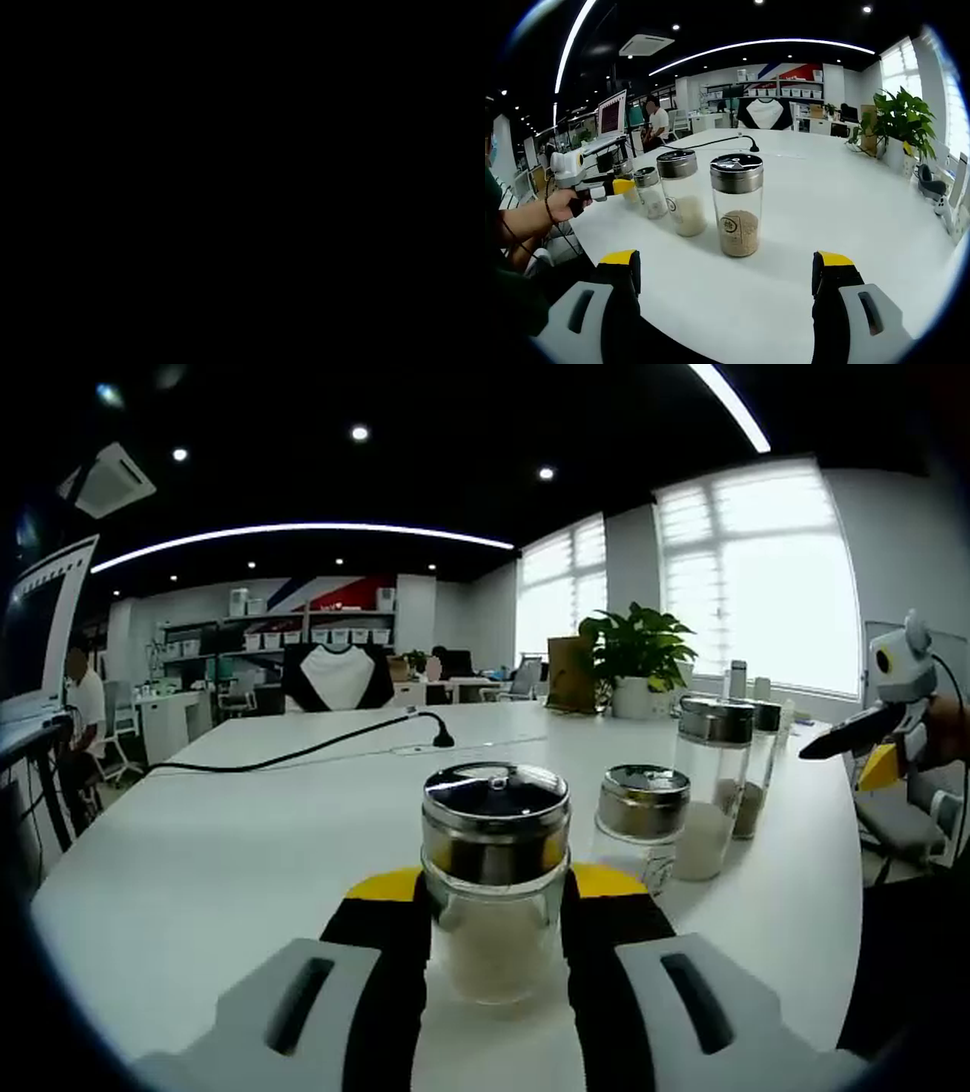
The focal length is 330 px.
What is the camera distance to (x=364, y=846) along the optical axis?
22.8 centimetres

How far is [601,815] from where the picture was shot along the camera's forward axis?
135 millimetres

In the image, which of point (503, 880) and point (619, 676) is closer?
point (503, 880)

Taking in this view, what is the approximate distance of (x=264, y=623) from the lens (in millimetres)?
4014

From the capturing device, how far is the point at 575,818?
0.28 meters

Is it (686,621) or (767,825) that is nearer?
(767,825)

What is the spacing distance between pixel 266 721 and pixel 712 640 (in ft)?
8.91

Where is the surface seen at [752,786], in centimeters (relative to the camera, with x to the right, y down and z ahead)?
(22.1, 5.0, 19.5)

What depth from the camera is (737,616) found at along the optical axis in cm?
171.6

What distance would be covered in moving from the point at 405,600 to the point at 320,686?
430.2cm

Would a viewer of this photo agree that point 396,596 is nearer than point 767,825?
No

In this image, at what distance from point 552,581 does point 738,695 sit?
10.687ft

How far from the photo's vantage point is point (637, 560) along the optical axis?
2.42 meters

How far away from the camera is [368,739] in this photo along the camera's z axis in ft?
1.92

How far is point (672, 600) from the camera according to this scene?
7.285 feet

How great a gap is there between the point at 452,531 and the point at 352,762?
377.8 centimetres

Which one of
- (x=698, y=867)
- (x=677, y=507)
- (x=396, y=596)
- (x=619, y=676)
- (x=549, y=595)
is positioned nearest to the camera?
(x=698, y=867)

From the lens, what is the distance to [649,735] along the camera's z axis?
0.65 m

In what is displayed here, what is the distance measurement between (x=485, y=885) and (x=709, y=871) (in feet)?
0.60

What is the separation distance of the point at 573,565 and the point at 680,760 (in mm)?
3740

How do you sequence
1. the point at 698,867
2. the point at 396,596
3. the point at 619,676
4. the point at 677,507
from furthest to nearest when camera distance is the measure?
the point at 396,596, the point at 677,507, the point at 619,676, the point at 698,867

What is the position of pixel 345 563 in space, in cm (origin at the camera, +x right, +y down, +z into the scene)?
(-230.5, -263.4, 439.4)

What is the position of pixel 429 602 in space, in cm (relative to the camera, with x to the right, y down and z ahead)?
(-95.5, -209.5, 508.0)
